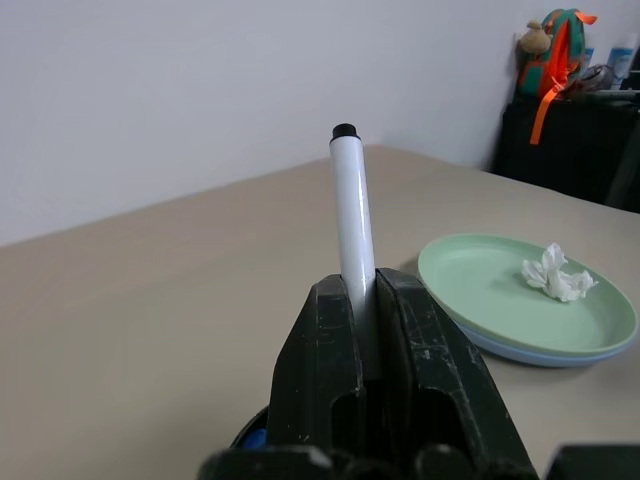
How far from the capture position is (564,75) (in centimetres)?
102.7

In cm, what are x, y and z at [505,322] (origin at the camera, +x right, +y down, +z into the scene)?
(16.2, 7.0, 34.2)

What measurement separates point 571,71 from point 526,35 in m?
0.166

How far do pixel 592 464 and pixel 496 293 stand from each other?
13.92 inches

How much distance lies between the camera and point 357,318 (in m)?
0.089

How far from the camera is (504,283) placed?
0.389 meters

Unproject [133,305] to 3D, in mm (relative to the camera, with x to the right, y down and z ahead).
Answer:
(-171, 58, 359)

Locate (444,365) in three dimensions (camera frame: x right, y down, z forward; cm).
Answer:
(2.0, 2.0, 6.3)

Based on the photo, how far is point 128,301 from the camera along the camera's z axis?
363mm

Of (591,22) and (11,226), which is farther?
(591,22)

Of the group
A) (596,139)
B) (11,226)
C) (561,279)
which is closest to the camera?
(561,279)

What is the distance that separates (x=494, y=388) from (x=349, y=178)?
62 mm

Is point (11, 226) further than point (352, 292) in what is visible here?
Yes

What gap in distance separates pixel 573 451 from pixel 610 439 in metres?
0.274

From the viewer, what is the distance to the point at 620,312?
343mm

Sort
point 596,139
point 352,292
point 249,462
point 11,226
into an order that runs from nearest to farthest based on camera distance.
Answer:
point 249,462
point 352,292
point 11,226
point 596,139

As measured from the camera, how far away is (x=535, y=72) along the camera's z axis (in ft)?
3.327

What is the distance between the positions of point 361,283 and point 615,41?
1526 mm

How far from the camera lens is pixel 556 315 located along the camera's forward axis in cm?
35.2

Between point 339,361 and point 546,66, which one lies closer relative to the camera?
point 339,361

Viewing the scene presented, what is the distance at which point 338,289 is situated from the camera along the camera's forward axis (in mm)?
83

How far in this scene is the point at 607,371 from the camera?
0.296 meters
